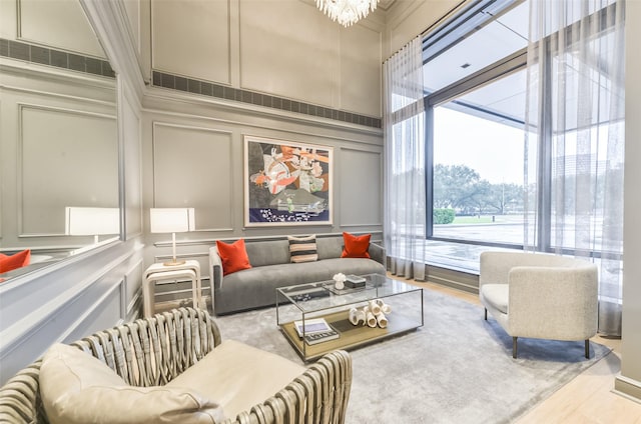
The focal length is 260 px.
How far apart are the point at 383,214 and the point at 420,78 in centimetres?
230

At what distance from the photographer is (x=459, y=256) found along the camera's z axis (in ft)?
12.9

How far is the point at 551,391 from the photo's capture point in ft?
5.26

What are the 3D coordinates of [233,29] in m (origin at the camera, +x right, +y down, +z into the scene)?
(-1.21, -2.55, 3.65)

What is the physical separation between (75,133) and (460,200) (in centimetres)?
426

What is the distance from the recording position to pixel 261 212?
150 inches

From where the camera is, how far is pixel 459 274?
12.2 ft

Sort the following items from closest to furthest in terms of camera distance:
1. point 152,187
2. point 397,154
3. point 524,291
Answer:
point 524,291
point 152,187
point 397,154

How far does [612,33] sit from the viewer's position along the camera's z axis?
7.38 ft

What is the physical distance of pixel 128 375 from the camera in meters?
1.05

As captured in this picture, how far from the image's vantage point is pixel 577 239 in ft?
8.01

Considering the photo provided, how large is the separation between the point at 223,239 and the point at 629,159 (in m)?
3.85

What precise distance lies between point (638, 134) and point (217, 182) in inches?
151

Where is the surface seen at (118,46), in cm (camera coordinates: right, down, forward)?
(-155, -127, 201)

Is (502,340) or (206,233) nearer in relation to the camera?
(502,340)

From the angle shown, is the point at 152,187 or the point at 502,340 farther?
the point at 152,187

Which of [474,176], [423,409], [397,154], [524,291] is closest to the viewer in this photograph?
[423,409]

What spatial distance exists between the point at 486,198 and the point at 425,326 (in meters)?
2.15

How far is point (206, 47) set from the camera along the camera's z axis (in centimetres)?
350

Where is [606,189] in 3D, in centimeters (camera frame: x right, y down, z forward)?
(249, -20, 227)

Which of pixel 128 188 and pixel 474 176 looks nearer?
pixel 128 188

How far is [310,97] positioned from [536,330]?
3.98 meters

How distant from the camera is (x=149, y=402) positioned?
1.77 ft
